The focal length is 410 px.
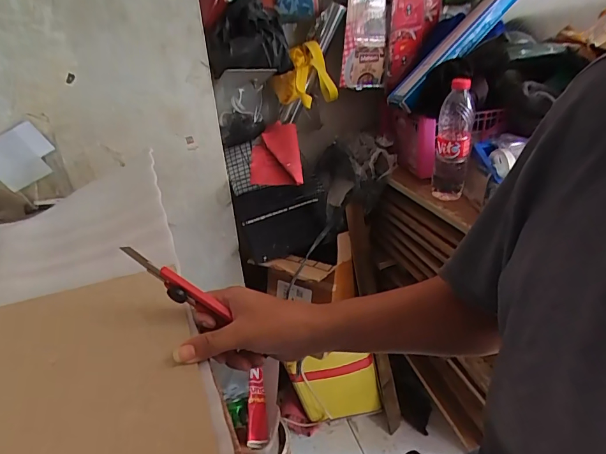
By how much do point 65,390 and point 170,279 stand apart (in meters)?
0.137

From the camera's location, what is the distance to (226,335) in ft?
1.336

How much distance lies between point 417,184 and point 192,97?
0.477 meters

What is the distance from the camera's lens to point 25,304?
1.523ft

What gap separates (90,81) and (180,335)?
1.739ft

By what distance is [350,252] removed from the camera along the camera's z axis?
3.096 feet

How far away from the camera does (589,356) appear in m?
0.213

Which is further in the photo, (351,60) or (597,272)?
(351,60)

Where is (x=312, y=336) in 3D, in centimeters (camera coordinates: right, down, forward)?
(1.0, 11.2, 41.9)

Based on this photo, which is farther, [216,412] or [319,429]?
[319,429]

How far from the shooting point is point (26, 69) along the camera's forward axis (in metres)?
0.673

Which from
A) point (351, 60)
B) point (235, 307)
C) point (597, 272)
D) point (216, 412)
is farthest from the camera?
point (351, 60)

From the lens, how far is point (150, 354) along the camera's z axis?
1.348 feet

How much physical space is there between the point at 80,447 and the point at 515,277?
0.371 m

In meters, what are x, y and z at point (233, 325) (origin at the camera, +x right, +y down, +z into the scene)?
(-0.070, 0.099, 0.411)

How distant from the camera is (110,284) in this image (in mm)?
482

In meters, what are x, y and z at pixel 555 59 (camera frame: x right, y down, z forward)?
(0.488, -0.323, 0.790)

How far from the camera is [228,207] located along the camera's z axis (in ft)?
2.998

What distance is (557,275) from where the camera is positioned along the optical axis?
242mm

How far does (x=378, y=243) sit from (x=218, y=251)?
391 mm

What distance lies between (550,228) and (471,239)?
0.431 ft

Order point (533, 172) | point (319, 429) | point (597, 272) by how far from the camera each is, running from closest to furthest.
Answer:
1. point (597, 272)
2. point (533, 172)
3. point (319, 429)

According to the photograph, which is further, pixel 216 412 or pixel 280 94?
pixel 280 94
